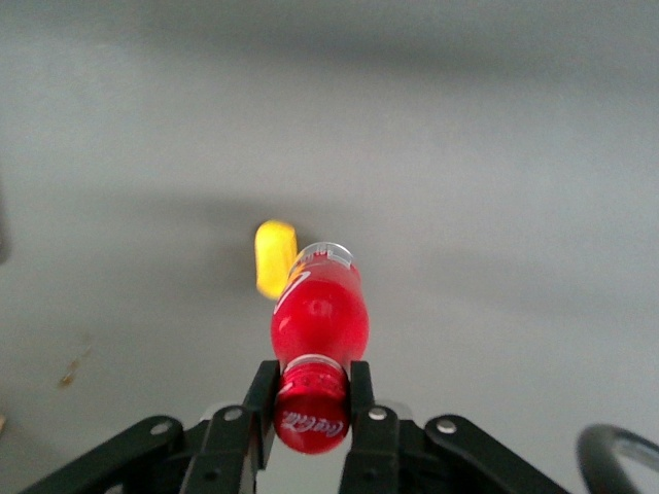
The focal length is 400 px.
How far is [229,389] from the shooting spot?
0.495m

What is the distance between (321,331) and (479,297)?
0.334 metres

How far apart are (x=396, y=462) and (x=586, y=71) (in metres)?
0.444

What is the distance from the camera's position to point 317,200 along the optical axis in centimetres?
42.8

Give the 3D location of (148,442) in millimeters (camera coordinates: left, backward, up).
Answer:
(45, -97, -48)

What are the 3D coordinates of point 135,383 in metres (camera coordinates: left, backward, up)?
(0.249, -0.494, -0.171)

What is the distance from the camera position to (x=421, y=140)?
40.9cm

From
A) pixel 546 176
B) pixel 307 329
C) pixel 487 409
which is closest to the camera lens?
pixel 307 329

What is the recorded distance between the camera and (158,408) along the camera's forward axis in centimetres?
50.4

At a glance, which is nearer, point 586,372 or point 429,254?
point 429,254

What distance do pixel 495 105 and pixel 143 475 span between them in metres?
0.419

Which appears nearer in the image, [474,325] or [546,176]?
[546,176]

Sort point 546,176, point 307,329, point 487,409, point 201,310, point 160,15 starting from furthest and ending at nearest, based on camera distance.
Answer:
point 487,409 → point 201,310 → point 546,176 → point 160,15 → point 307,329

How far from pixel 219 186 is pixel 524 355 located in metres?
0.407

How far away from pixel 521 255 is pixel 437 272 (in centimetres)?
9.5

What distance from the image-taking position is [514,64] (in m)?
0.388

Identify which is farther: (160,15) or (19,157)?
(19,157)

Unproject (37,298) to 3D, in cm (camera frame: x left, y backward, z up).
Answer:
(35.1, -46.5, -6.1)

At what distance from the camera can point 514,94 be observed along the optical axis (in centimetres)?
39.6

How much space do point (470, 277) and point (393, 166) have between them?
15.4cm

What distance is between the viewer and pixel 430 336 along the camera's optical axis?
0.470 meters

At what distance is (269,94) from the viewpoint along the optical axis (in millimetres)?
399

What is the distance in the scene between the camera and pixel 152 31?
385 mm
